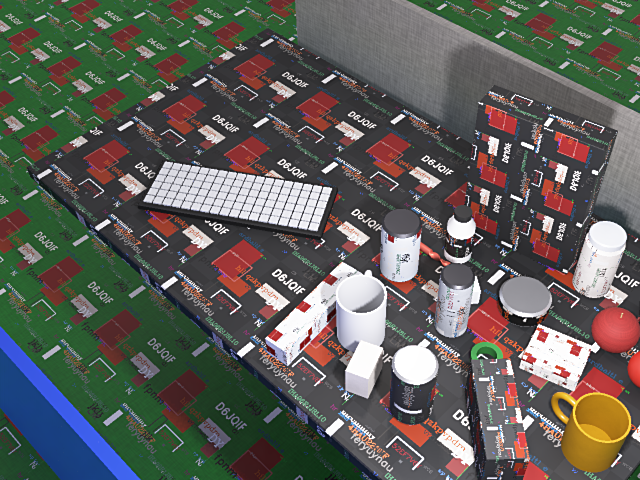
[INFO] nearer to lens (point [613, 211] / the box at [535, 176]): the box at [535, 176]
[INFO] point [119, 429] range from camera: 6.3ft
[INFO] measured depth of the mug at [598, 424]: 3.9ft
